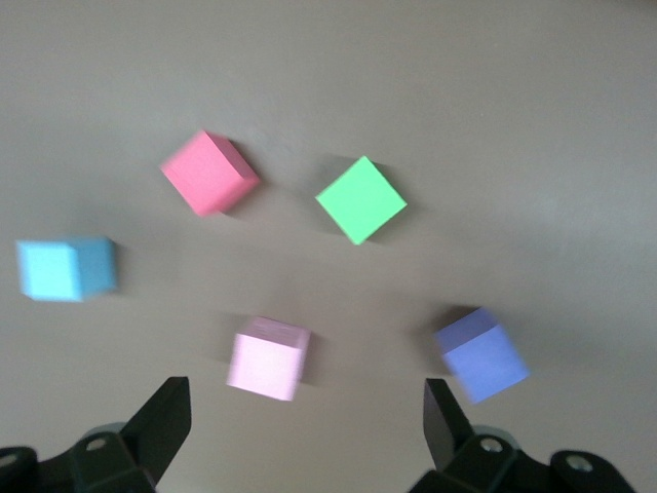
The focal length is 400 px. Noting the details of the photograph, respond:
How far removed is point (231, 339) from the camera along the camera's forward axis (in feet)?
1.557

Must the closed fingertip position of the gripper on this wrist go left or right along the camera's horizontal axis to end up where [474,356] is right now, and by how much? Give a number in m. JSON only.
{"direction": "right", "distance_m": 0.149}

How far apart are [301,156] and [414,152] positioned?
12.0 cm

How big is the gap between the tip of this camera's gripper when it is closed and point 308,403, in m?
0.335

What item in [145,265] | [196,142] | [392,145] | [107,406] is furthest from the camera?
[107,406]

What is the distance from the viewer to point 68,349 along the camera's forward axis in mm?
501

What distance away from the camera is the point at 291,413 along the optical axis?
0.481 metres

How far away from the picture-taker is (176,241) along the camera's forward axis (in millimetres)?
463

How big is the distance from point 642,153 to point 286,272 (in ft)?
1.266

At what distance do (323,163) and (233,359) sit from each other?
255 millimetres

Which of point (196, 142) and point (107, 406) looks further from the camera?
point (107, 406)

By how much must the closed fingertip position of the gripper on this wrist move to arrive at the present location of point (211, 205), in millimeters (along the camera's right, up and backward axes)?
(-109, 107, -232)

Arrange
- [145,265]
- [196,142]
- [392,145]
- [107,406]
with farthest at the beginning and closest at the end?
1. [107,406]
2. [145,265]
3. [392,145]
4. [196,142]

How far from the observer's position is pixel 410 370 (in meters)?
0.456

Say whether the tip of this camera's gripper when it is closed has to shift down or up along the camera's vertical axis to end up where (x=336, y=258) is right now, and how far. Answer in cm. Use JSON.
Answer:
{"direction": "up", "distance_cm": 5.4}

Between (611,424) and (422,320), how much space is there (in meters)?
0.240

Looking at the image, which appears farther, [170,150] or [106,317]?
[106,317]

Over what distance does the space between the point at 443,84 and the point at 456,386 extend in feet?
1.081

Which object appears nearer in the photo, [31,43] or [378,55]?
[378,55]

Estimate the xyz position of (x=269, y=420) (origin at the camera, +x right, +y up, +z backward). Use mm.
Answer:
(-76, -208, -486)

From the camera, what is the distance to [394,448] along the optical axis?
47.4cm

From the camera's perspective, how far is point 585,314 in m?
0.425

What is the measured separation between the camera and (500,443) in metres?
0.105

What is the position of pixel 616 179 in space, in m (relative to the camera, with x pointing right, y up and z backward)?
(0.289, 0.073, -0.401)

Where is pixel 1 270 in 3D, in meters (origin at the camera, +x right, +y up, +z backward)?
(-0.413, -0.025, -0.493)

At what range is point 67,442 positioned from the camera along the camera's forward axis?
52.3cm

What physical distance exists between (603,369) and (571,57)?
32.9cm
